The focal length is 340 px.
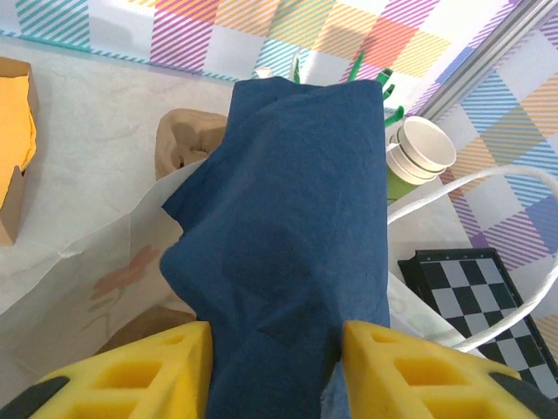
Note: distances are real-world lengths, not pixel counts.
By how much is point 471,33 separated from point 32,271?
2.583ft

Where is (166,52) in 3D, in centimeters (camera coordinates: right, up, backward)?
(-17.6, 26.0, -56.0)

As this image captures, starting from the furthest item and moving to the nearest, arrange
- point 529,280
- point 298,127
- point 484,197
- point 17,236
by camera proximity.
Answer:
1. point 484,197
2. point 529,280
3. point 17,236
4. point 298,127

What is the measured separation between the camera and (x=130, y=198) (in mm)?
417

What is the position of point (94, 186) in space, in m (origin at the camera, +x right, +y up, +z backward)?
(-0.215, 0.029, -0.407)

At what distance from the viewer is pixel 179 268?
10.4 centimetres

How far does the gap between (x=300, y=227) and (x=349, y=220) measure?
0.061 feet

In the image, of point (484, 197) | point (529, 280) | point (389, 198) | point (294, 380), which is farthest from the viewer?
point (484, 197)

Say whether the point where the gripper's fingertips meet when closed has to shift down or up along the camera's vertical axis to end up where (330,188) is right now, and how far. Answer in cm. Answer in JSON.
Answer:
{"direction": "up", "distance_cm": 4.2}

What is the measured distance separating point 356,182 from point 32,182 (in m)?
0.401

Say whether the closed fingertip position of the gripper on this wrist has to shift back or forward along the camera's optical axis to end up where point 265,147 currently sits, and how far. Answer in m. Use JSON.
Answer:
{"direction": "forward", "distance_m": 0.027}

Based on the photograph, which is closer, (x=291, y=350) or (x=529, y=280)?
(x=291, y=350)

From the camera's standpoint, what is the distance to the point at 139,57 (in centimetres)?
55.8

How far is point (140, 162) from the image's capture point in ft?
1.469

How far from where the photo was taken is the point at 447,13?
592 mm

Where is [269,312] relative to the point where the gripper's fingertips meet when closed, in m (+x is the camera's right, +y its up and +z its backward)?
(-0.002, 0.008, 0.000)

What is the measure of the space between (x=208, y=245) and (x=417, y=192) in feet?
1.998

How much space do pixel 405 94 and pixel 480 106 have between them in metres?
0.149

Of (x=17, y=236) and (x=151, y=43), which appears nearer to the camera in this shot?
(x=17, y=236)

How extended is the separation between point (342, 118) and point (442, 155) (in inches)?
15.53

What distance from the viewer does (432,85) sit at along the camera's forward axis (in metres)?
0.735

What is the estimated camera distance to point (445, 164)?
1.490 ft

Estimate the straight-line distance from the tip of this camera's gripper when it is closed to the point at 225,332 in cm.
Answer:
1.4

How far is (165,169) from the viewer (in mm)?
363

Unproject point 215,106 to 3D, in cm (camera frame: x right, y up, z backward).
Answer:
(-9.5, 17.0, -55.6)

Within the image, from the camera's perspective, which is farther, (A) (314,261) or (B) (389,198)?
(B) (389,198)

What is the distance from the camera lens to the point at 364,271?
4.26 inches
